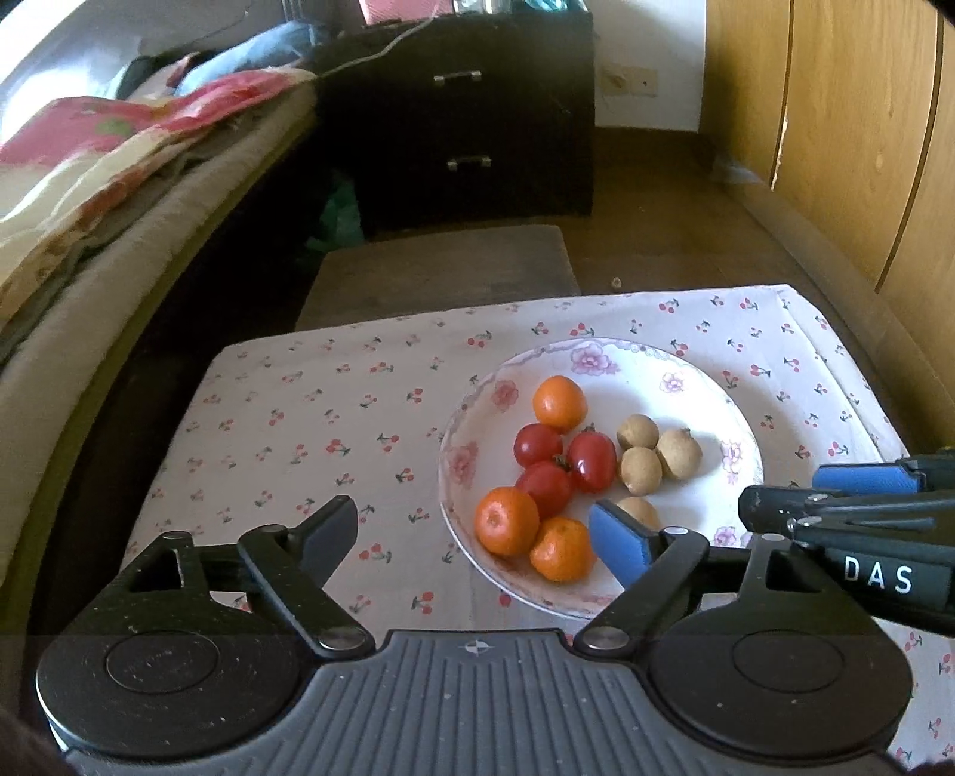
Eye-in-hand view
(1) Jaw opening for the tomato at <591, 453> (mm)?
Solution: 28 millimetres.
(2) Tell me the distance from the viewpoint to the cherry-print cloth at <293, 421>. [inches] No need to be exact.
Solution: 13 inches.
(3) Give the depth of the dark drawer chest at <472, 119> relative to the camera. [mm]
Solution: 789 millimetres.
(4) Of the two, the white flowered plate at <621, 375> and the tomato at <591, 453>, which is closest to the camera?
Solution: The tomato.
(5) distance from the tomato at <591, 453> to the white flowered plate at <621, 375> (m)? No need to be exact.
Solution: 0.08 metres.
